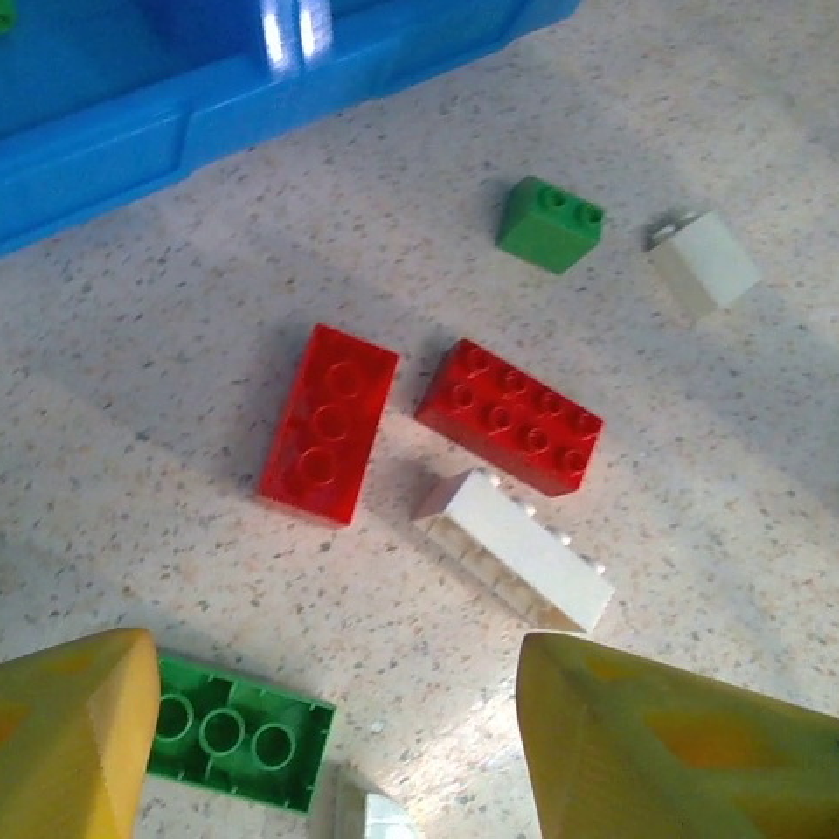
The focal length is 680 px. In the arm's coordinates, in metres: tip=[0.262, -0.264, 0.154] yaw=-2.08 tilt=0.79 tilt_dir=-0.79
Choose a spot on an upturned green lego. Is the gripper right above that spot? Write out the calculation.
Upturned green lego: at (236, 731)
Going straight down, the gripper lands at: (224, 638)
Offset right in the image ≈ 0.003 m
Offset up in the image ≈ -0.026 m
Image right, in the arm's axes = (cos(yaw), sin(yaw)) = (cos(-2.08), sin(-2.08)) = (-0.487, -0.873)
Image up, in the arm's axes = (-sin(yaw), cos(yaw)) = (0.873, -0.487)
Move = offset right × image right + offset up × image up = 0.003 × (-0.487, -0.873) + (-0.026) × (0.873, -0.487) = (-0.024, 0.010) m
New position = tip + move = (0.262, -0.264) + (-0.024, 0.010) = (0.238, -0.254) m
Length of the move = √((-0.024)² + 0.010²) = 0.026 m
Lined up (within 0.02 m)? 0.026 ≥ 0.02, so no
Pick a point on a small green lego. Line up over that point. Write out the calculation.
Small green lego: at (549, 221)
Going straight down, the gripper lands at: (224, 638)
Offset right in the image ≈ 0.115 m
Offset up in the image ≈ 0.156 m
Image right, in the arm's axes = (cos(yaw), sin(yaw)) = (cos(-2.08), sin(-2.08)) = (-0.487, -0.873)
Image up, in the arm's axes = (-sin(yaw), cos(yaw)) = (0.873, -0.487)
Move = offset right × image right + offset up × image up = 0.115 × (-0.487, -0.873) + 0.156 × (0.873, -0.487) = (0.080, -0.176) m
New position = tip + move = (0.262, -0.264) + (0.080, -0.176) = (0.342, -0.440) m
Length of the move = √(0.080² + (-0.176)²) = 0.193 m
Lined up already (within 0.02 m)? 0.193 ≥ 0.02, so no
